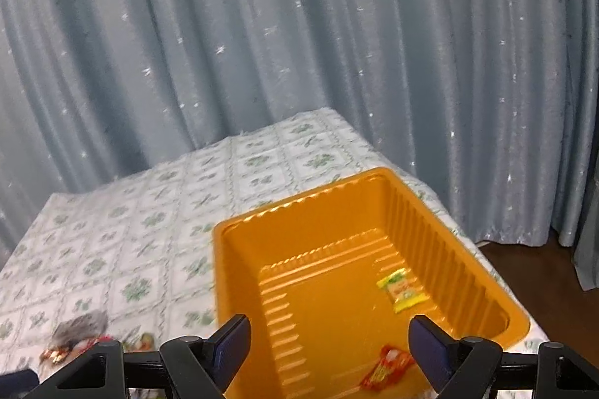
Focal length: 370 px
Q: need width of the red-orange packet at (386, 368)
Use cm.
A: That'd be about 2.4 centimeters.
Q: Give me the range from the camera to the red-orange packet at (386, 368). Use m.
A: About 0.275 meters.
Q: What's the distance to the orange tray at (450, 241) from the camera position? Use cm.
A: It's about 30.2 centimeters away.
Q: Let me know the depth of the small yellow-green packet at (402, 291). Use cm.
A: 34.5 centimeters.
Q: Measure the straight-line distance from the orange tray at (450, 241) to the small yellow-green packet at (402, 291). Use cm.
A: Just about 7.2 centimeters.
